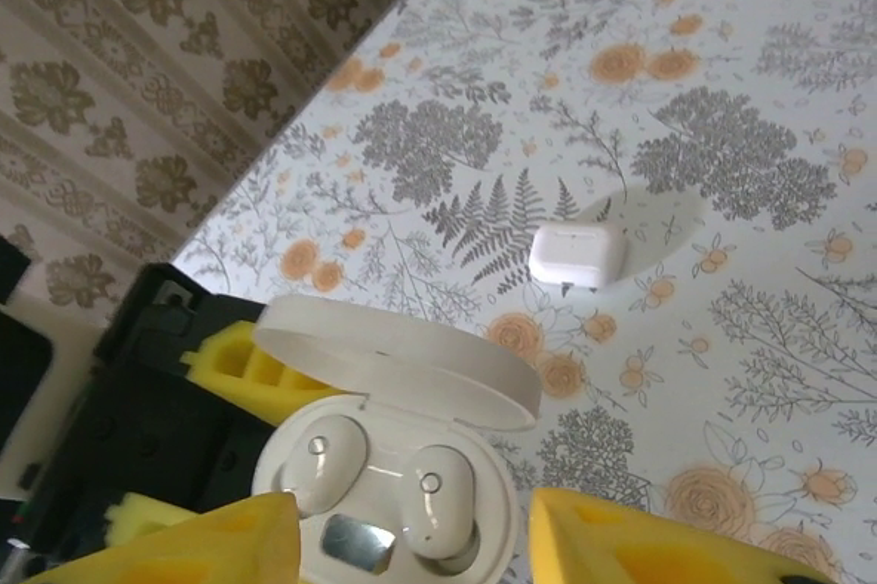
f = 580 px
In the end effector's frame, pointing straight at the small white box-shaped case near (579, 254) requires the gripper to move down.
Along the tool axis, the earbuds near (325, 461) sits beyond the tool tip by 3 cm.
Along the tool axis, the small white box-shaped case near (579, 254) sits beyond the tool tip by 28 cm.
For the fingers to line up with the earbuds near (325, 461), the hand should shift 2 cm to the left.
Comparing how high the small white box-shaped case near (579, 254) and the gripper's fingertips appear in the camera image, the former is higher.
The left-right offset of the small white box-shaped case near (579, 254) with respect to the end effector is 11 cm to the right.
